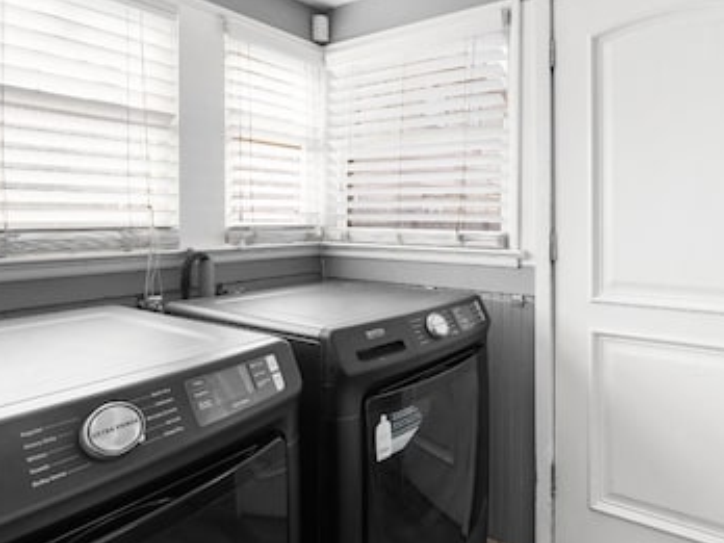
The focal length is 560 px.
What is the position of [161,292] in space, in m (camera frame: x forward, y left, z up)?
(2.15, 0.67, -0.06)

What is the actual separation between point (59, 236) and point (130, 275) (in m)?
0.26

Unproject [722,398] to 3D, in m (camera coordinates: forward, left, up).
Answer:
(1.57, -1.12, -0.40)

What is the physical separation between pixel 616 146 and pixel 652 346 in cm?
68

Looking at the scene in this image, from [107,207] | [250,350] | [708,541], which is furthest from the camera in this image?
[107,207]

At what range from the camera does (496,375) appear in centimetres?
213

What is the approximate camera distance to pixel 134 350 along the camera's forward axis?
49.7 inches

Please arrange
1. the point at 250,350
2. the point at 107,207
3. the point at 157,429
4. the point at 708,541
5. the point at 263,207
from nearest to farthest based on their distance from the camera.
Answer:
the point at 157,429, the point at 250,350, the point at 708,541, the point at 107,207, the point at 263,207

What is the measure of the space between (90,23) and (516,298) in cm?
168

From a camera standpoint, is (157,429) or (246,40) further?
(246,40)

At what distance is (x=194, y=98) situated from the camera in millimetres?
2180

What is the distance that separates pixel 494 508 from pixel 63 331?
1.59 m

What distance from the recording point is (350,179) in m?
2.59

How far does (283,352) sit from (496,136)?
1268 mm

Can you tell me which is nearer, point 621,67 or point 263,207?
point 621,67

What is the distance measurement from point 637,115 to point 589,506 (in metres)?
1.36

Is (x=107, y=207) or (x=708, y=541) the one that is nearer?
(x=708, y=541)

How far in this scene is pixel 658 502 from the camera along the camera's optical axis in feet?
5.69

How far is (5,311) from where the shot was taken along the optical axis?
181cm

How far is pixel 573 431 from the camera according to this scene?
1918mm

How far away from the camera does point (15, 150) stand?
180cm

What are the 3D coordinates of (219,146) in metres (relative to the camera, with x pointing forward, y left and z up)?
(2.27, 0.52, 0.49)

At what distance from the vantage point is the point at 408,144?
2.34 m
